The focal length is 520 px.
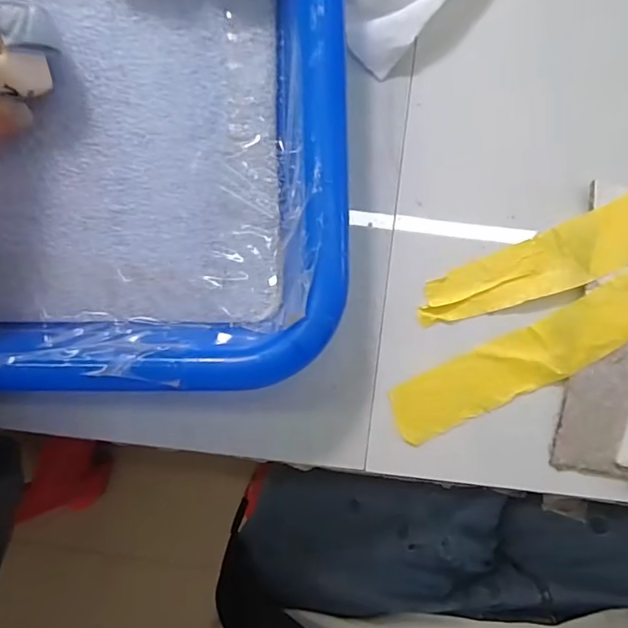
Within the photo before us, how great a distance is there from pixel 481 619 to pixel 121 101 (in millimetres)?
298

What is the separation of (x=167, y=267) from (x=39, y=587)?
3.048ft

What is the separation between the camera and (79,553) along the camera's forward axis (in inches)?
35.12

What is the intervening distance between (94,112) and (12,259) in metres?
0.050

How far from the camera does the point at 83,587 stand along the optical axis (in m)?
0.891

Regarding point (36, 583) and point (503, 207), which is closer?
point (503, 207)

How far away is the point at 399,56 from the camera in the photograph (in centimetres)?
16.5

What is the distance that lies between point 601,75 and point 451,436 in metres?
0.126

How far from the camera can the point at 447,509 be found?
0.280 meters

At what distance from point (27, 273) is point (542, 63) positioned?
17.4cm

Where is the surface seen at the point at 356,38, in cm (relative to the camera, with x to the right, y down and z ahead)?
(1.3, -8.3, 16.6)

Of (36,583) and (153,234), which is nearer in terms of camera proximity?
(153,234)

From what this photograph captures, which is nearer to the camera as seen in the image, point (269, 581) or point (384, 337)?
point (384, 337)

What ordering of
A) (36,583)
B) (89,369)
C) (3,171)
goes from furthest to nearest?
(36,583)
(3,171)
(89,369)

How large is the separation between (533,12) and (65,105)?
0.148 m

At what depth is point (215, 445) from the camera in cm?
16.5

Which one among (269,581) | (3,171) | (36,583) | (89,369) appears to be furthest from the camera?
(36,583)

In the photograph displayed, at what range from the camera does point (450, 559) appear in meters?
0.279

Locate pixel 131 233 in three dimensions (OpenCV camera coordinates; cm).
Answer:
(-5.5, -2.3, 16.0)

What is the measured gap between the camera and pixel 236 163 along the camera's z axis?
6.30 inches

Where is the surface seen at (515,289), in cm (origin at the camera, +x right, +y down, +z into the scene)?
(6.4, -0.7, 16.4)

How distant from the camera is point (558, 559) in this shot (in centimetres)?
30.1

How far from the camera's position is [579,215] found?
0.531 ft
